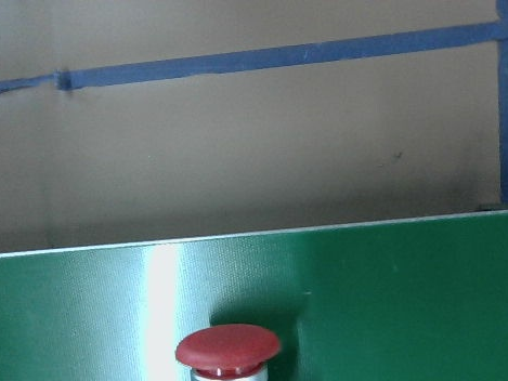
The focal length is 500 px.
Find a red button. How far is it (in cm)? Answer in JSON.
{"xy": [237, 349], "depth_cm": 18.4}
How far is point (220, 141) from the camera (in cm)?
27.4
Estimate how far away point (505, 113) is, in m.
0.25
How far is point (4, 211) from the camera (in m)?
0.29
